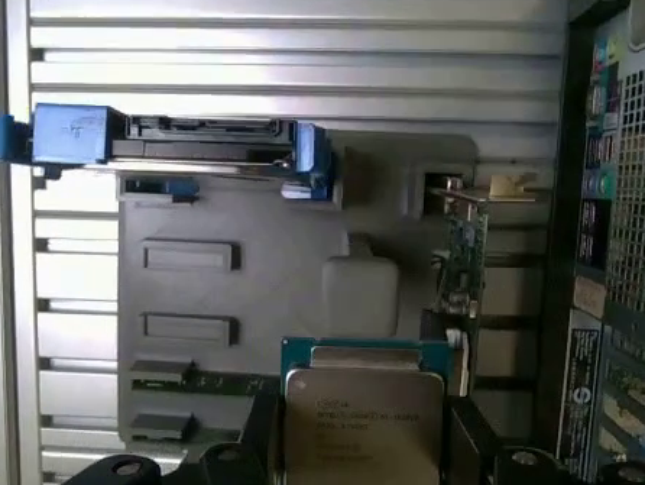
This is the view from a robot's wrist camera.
The surface at (327, 275) or the surface at (308, 272), farther from camera? -> The surface at (308, 272)
Quick one: depth of the surface at (363, 326)? -> 21 cm
What is the depth value of the surface at (392, 232)? -> 34 cm
Estimate, in the real 3D scene, the distance from the surface at (308, 272) to the surface at (327, 275). -> 14 cm
Say how far the surface at (180, 397) is from the surface at (392, 232). -> 17 cm
What's the spatial distance between the surface at (295, 217) and the surface at (363, 326)? -> 15 cm
Estimate the camera's range to the surface at (168, 417). -> 36 cm
